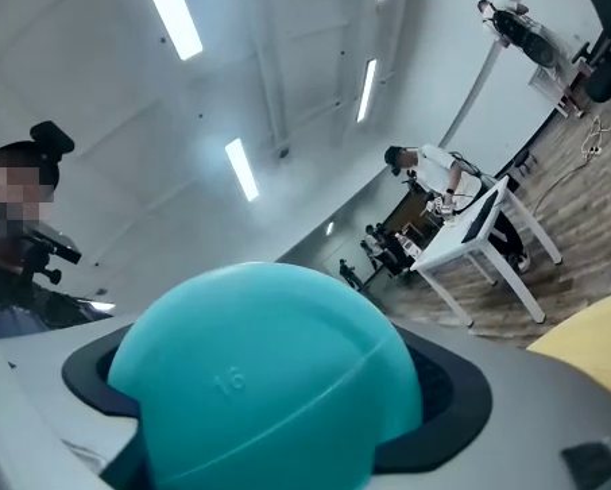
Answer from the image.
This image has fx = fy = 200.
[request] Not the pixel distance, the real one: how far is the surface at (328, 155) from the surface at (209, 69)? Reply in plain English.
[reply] Measured in 3D, the distance from the surface at (328, 155) to the surface at (209, 69) is 3.60 m.
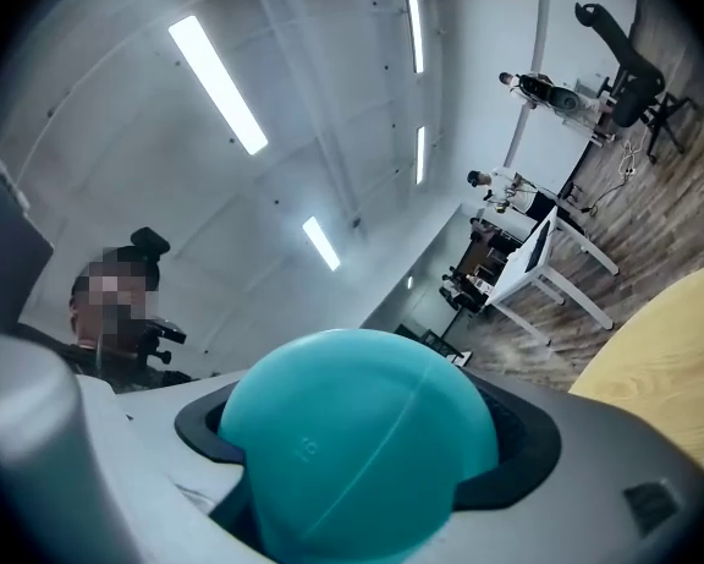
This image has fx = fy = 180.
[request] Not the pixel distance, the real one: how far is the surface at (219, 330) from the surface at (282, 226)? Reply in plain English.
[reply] Measured in 3D, the distance from the surface at (219, 330) to the surface at (282, 226) is 2.57 m.
